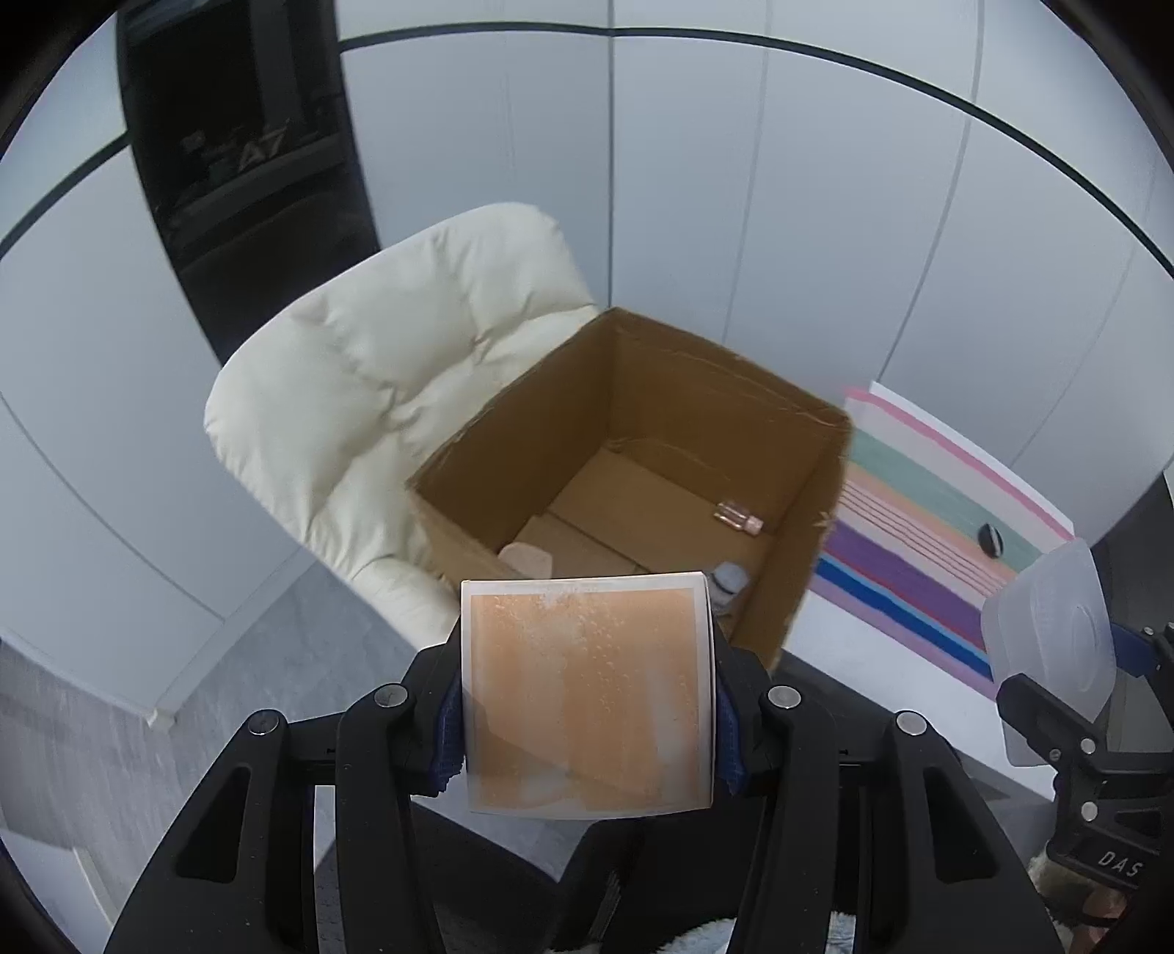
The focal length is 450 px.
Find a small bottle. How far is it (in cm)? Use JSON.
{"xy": [738, 517], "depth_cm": 52.8}
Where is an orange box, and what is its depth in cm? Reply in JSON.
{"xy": [587, 690], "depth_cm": 8.0}
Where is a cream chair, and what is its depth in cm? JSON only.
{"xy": [383, 381], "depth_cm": 44.9}
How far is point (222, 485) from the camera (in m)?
0.669
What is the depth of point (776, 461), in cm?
46.2
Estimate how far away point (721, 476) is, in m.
0.531
